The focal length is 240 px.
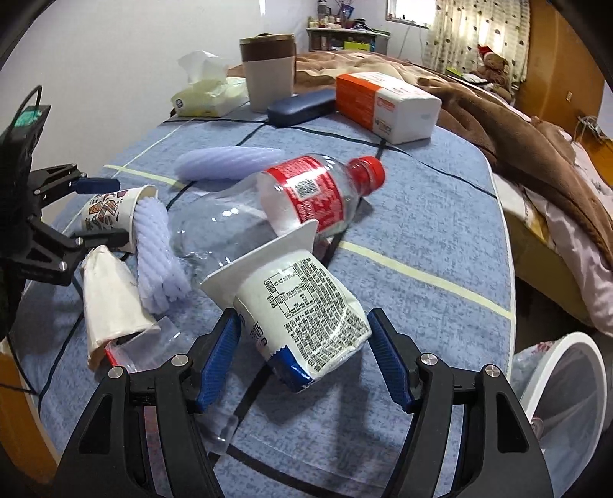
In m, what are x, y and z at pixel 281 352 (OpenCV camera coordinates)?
(-0.008, 0.038, 0.085)

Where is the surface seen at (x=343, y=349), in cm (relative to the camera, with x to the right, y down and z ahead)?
(1.7, 3.8, 8.7)

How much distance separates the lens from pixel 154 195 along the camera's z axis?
189mm

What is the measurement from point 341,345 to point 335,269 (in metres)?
0.074

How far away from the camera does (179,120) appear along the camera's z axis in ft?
1.142

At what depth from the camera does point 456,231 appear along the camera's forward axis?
0.172m

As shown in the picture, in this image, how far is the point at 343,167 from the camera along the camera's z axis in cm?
14.5

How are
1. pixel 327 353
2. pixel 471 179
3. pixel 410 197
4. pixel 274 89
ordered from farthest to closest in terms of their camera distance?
1. pixel 274 89
2. pixel 471 179
3. pixel 410 197
4. pixel 327 353

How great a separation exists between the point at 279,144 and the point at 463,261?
0.226 meters

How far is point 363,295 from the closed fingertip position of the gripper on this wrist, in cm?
4.3

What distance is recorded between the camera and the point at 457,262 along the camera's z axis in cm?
15.4

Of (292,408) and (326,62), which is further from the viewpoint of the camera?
(326,62)

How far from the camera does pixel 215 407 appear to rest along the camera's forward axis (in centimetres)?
10.6

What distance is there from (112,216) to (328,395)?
0.214 metres

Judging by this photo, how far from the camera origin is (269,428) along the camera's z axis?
0.100 meters

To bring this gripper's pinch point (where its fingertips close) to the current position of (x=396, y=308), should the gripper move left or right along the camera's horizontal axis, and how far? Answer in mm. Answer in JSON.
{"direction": "right", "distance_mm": 59}

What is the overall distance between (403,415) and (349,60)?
1.148m

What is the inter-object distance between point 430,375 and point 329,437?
7.3 cm

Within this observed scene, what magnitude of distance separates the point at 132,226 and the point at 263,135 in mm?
195

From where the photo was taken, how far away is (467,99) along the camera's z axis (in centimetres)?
40.0

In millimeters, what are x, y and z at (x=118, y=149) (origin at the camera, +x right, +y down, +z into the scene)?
(-989, -569, 899)

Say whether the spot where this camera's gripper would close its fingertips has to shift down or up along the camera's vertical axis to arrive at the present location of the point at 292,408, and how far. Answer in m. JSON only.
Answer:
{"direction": "down", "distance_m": 0.046}

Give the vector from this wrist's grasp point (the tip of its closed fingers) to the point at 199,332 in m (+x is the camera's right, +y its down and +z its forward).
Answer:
(-0.065, 0.013, 0.004)

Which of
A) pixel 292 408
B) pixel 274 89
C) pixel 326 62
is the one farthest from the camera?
pixel 326 62

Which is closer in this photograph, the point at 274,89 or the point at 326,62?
the point at 274,89

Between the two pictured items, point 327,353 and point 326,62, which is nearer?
point 327,353

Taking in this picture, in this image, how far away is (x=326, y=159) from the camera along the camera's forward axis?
14.0 cm
